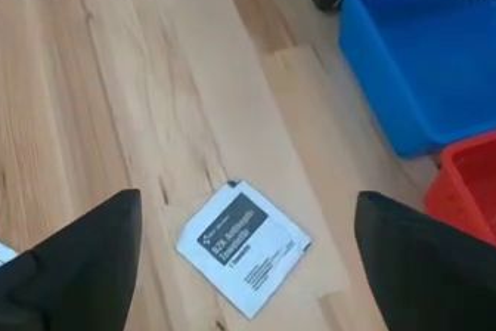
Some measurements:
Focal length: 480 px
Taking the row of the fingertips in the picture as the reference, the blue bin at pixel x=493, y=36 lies above it.
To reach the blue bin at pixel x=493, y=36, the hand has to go right.
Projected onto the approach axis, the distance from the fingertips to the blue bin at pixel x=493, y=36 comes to 229 mm.
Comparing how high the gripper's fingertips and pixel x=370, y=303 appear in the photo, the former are higher.
